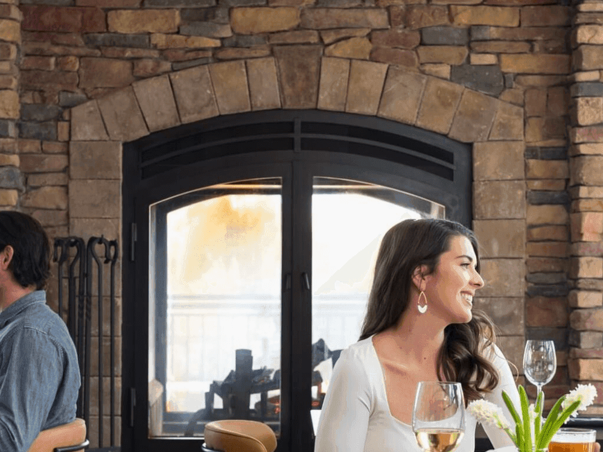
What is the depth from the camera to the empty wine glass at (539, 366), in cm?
212.7
